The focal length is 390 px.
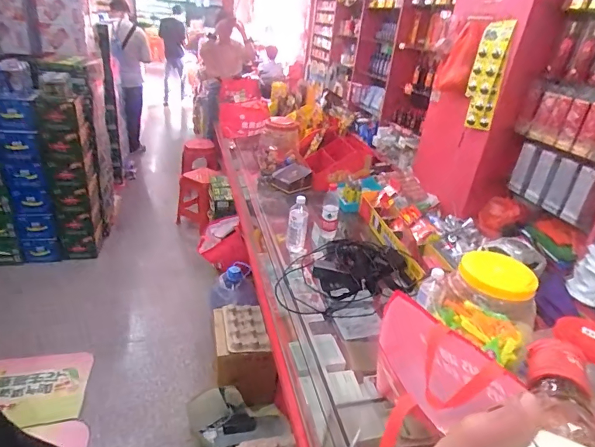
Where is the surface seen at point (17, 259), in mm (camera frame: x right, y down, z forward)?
(-1697, 218, 2374)

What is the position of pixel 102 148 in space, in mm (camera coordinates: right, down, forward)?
(-1194, -456, 2402)

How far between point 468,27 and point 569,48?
58.3 cm

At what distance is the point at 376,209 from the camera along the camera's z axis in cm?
163.1

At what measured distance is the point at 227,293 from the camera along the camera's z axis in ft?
6.228

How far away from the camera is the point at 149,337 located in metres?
2.052

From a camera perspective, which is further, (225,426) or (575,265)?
(575,265)

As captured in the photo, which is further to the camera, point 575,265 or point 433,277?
point 575,265

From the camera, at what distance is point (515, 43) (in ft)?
7.238

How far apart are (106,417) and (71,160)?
4.395ft

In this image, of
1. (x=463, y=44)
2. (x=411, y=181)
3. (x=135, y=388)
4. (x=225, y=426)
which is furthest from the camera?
(x=411, y=181)

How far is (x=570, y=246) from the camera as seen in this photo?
6.767ft

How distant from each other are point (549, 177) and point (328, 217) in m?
1.429

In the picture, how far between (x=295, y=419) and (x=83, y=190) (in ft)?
5.540

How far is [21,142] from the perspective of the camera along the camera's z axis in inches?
81.41

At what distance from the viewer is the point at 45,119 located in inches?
80.31

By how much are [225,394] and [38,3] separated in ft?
7.308

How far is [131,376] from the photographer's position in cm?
187.9

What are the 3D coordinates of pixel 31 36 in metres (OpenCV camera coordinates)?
(-1.555, -1.093, 2.295)

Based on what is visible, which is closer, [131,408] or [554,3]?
[131,408]

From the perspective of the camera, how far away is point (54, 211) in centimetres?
229.7

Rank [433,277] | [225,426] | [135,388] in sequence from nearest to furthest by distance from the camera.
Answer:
[433,277], [225,426], [135,388]

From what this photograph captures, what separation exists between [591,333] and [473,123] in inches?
75.52
